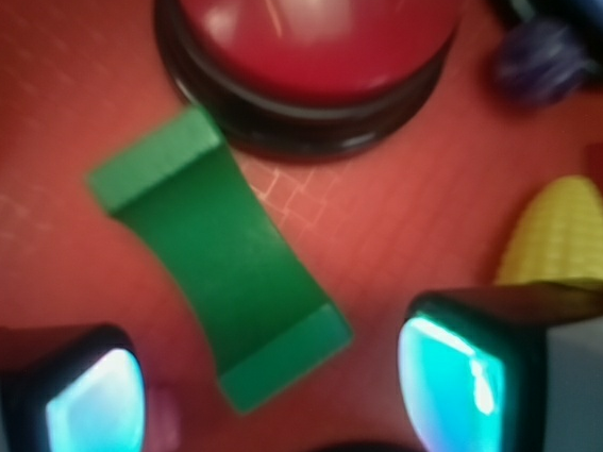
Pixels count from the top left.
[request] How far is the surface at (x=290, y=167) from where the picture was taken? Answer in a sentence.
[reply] The surface at (x=290, y=167) has a depth from the camera of 4.1 inches.
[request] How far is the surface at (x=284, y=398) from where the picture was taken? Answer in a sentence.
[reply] The surface at (x=284, y=398) has a depth from the camera of 4.0 inches.
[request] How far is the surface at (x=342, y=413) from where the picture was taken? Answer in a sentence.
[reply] The surface at (x=342, y=413) has a depth from the camera of 4.1 inches.
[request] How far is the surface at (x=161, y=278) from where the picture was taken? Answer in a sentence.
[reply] The surface at (x=161, y=278) has a depth from the camera of 3.9 inches.
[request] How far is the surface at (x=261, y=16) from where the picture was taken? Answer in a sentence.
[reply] The surface at (x=261, y=16) has a depth from the camera of 2.9 inches.
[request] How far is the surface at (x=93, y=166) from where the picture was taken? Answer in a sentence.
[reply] The surface at (x=93, y=166) has a depth from the camera of 3.8 inches.
